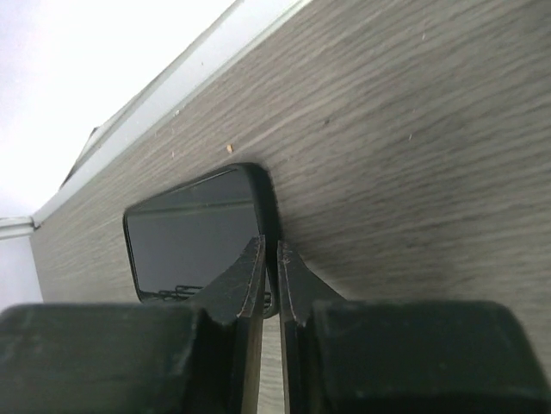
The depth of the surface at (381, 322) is 3.3 cm.
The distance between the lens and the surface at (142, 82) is 23.8 cm.
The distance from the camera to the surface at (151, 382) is 3.0 cm.
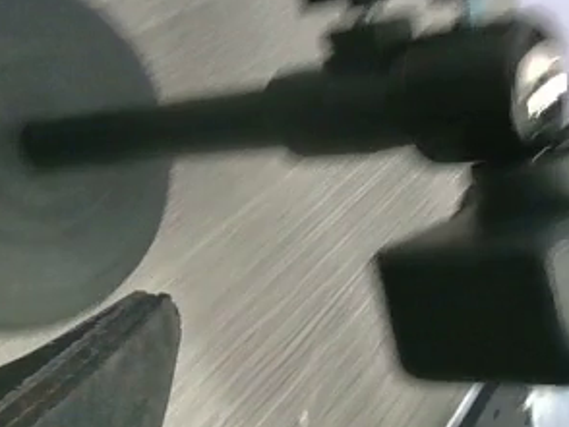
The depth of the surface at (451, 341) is 11.8 cm.
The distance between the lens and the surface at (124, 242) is 26.3 cm.
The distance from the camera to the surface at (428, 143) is 13.8 cm.
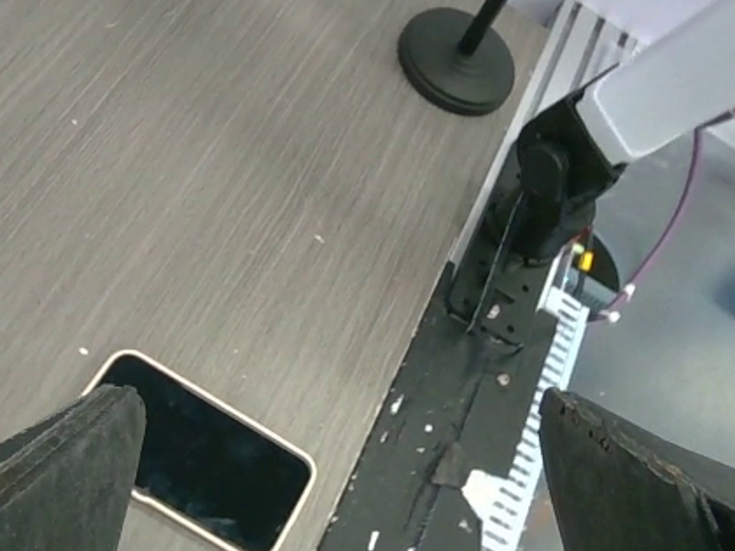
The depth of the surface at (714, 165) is 70.7 cm.
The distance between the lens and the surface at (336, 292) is 50.4 cm.
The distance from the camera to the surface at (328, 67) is 59.2 cm.
